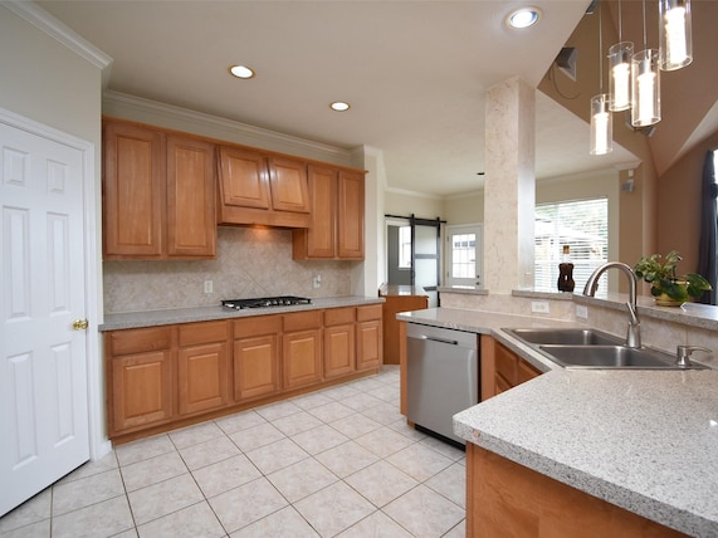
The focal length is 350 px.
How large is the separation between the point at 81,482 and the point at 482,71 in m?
3.77

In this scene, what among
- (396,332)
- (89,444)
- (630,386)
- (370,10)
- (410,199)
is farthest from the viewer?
(410,199)

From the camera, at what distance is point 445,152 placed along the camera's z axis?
4427 millimetres

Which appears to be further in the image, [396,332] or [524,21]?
[396,332]

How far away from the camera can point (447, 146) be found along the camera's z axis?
419 centimetres

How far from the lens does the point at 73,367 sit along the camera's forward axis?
2.27m

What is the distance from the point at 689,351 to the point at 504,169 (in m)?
1.73

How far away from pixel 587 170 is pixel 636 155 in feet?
2.69

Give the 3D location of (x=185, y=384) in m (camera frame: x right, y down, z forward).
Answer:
(-1.36, 0.90, 2.80)

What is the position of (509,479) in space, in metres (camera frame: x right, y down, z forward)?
(0.38, 0.53, 0.88)

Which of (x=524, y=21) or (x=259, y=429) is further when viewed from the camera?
(x=259, y=429)

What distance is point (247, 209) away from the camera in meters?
3.31

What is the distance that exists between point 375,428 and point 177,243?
2217mm

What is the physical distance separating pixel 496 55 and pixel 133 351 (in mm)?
3269

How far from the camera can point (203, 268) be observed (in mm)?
3404

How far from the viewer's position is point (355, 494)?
1994mm

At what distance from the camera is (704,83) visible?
3341 mm

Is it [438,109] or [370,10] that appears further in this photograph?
[438,109]

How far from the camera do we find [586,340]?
2030mm

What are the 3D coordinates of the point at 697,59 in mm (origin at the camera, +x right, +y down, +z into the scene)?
(3235, -2003, 3267)

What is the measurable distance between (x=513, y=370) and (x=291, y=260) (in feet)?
9.05

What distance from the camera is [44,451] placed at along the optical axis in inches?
81.6

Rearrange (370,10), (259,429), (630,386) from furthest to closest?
(259,429) > (370,10) > (630,386)
